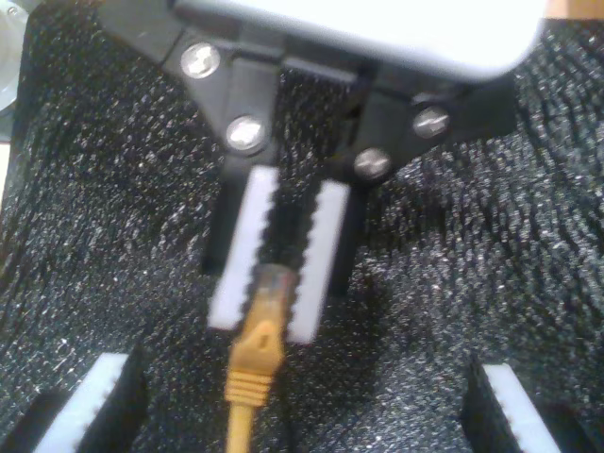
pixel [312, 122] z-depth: 41.7 centimetres
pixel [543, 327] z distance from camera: 38.9 centimetres
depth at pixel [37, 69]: 43.2 centimetres
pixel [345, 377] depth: 38.6 centimetres
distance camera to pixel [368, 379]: 38.5 centimetres
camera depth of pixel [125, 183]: 41.5 centimetres
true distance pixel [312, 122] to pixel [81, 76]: 17.5 centimetres
